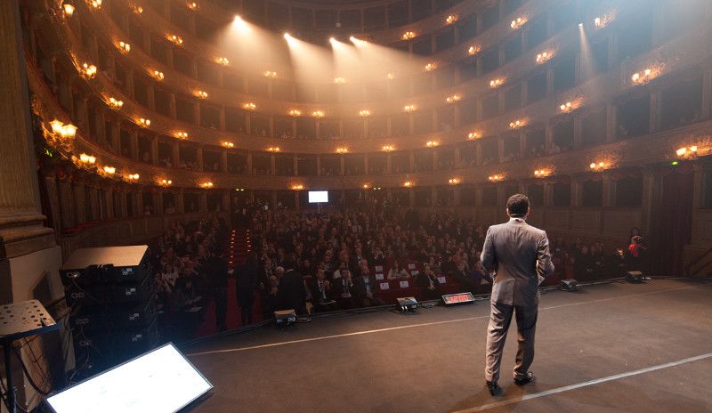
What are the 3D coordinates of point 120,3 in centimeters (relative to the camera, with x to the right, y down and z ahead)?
(-1131, -977, 1627)

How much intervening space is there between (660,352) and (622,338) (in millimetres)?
475

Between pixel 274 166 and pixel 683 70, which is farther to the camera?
pixel 274 166

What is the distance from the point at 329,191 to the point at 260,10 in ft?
51.0

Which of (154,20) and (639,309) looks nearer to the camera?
(639,309)

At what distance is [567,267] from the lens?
12.1 meters

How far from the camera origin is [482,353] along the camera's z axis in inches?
166

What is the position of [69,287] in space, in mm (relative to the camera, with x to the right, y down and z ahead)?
(-3012, 848, 3562)

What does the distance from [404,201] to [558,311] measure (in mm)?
22981

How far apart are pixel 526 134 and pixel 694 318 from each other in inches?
706

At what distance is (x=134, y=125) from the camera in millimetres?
17203

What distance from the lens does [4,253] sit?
115 inches

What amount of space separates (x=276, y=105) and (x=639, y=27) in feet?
73.7

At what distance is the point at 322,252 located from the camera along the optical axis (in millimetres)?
12023

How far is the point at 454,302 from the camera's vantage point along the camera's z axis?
6.29 metres

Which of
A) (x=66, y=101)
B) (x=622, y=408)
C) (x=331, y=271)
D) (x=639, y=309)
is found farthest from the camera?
(x=66, y=101)

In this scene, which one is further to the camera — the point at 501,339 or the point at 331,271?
the point at 331,271

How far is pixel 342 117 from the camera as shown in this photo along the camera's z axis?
2905cm

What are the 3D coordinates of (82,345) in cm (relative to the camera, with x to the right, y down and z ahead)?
(-290, 148, 359)

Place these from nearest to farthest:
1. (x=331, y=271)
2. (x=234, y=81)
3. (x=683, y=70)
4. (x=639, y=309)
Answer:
1. (x=639, y=309)
2. (x=331, y=271)
3. (x=683, y=70)
4. (x=234, y=81)

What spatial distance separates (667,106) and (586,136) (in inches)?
154

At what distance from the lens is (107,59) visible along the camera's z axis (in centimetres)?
1493

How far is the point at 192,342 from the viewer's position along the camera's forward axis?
480 centimetres
